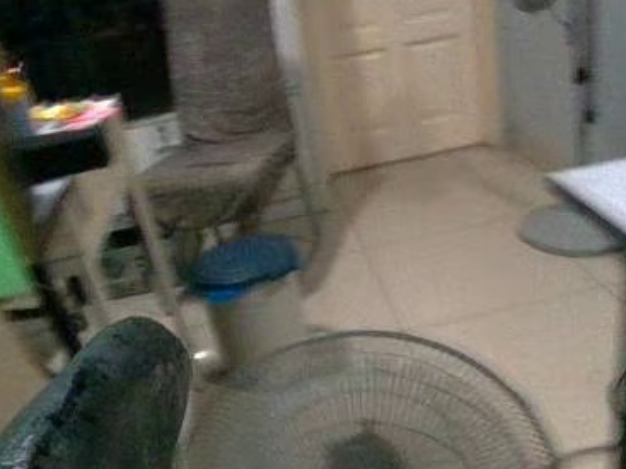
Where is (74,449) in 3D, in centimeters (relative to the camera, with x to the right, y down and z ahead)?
(-2.4, 2.2, 7.0)

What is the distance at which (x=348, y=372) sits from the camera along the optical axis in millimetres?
797

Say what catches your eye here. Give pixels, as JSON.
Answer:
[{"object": "blue-lidded bin", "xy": [249, 289]}, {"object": "grey chair", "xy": [227, 111]}, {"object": "cream door", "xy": [401, 7]}]

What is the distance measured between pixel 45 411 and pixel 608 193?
0.571 meters

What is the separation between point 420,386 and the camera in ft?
2.545

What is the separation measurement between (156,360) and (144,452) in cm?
1.3

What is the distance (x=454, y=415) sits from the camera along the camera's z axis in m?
0.758

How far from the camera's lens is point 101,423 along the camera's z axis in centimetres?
7.5

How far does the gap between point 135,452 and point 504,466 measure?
73.7 cm

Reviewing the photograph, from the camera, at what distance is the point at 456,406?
758mm

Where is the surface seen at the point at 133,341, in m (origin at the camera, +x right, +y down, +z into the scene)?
(-0.022, 0.013, 0.086)

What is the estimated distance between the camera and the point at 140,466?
7.7 cm

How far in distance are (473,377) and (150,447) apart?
723 millimetres

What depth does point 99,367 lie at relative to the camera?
80 mm

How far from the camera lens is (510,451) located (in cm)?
74.0
